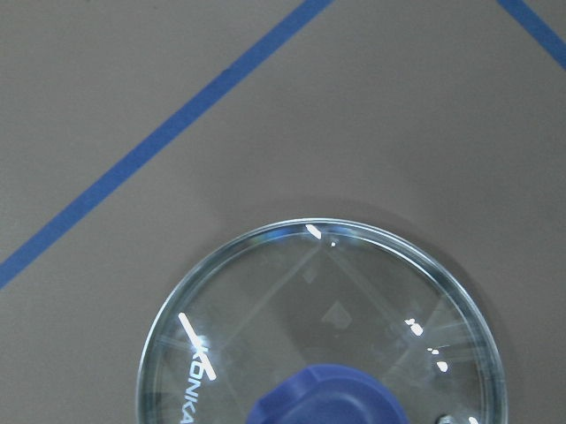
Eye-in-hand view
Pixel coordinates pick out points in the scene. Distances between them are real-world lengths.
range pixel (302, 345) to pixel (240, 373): 1.5 inches
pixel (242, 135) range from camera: 9.6 inches
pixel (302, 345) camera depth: 9.4 inches
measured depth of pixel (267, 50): 9.7 inches
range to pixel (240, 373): 9.4 inches
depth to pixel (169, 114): 9.7 inches
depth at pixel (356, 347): 9.3 inches
